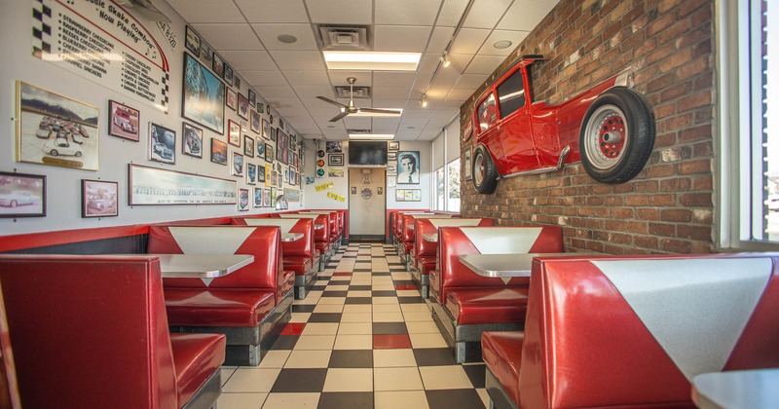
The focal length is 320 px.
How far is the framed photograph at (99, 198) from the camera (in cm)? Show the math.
Opposite edges: (99, 180), (99, 218)
Actual span ≈ 27.6 cm
Apparent span = 218 − 180 = 38 px
Distance from the camera = focal length × actual span ÷ apparent span = 320 × 27.6 ÷ 38 = 232.4 cm
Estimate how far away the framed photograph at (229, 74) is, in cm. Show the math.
Opposite edges: (228, 64), (229, 85)
Actual span ≈ 29.4 cm
Apparent span = √((229 − 228)² + (85 − 64)²) = 21 px
Distance from the camera = focal length × actual span ÷ apparent span = 320 × 29.4 ÷ 21 = 448.0 cm
